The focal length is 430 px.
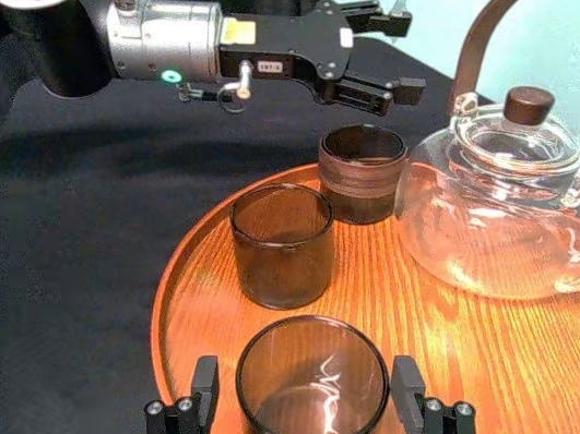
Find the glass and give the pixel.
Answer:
(312, 392)

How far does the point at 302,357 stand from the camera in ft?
0.667

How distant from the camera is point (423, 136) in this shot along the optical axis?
48.9 cm

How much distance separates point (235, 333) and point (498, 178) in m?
0.191

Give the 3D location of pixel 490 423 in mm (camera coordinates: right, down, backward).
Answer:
(107, 110, -222)

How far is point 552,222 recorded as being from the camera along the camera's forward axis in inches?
9.88

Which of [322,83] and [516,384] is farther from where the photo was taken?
[322,83]

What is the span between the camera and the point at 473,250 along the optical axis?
27.6cm

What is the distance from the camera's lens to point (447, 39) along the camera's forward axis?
65.2 cm

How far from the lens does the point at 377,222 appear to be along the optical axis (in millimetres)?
360

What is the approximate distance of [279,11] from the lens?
3.288 ft

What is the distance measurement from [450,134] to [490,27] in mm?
72

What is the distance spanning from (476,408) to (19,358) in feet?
0.915

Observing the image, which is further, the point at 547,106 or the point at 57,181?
the point at 57,181

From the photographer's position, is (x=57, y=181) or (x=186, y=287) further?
(x=57, y=181)

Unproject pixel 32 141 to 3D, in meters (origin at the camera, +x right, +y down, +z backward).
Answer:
(-0.308, -0.091, -0.516)

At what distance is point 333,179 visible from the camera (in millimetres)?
349

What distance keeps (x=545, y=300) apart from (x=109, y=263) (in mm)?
321
